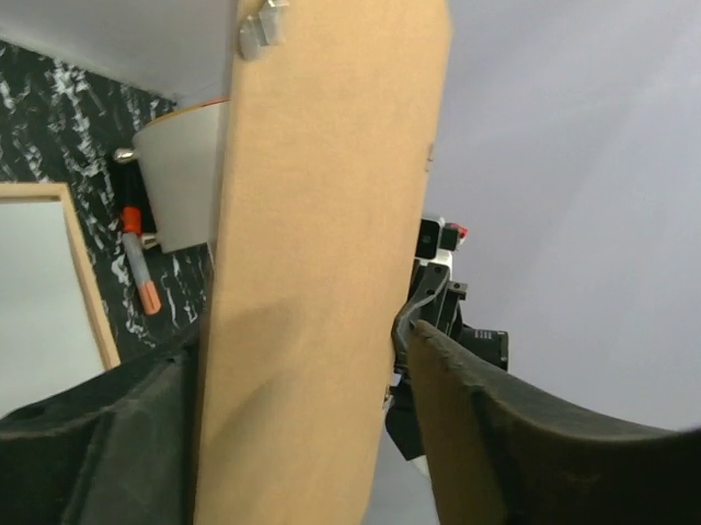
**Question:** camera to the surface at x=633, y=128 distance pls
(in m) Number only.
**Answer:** 0.698

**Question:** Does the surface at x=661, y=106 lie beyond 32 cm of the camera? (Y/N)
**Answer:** Y

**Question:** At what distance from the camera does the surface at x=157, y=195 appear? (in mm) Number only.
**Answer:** 632

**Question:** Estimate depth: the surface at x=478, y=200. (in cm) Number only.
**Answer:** 77.9

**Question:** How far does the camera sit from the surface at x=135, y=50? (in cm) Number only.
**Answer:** 67.6

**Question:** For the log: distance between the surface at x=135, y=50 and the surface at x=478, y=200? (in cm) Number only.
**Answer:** 57.3

